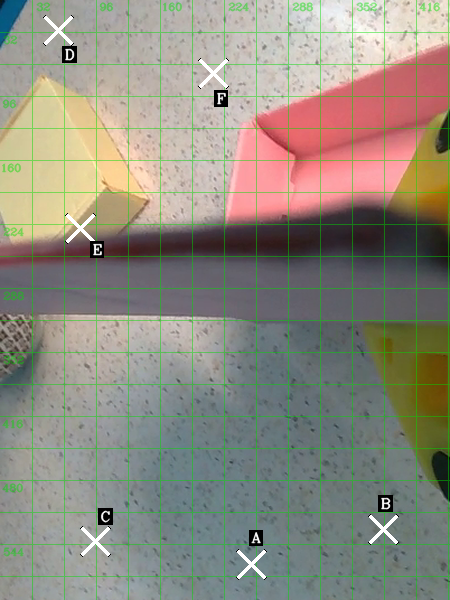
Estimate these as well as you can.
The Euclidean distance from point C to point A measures thirteen centimetres.
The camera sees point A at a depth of twenty-five centimetres.
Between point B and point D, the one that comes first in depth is point B.
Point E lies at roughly thirty-two centimetres from the camera.
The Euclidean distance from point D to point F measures twenty-three centimetres.
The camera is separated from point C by thirty-one centimetres.
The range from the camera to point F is thirty-three centimetres.
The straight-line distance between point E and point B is twenty-eight centimetres.
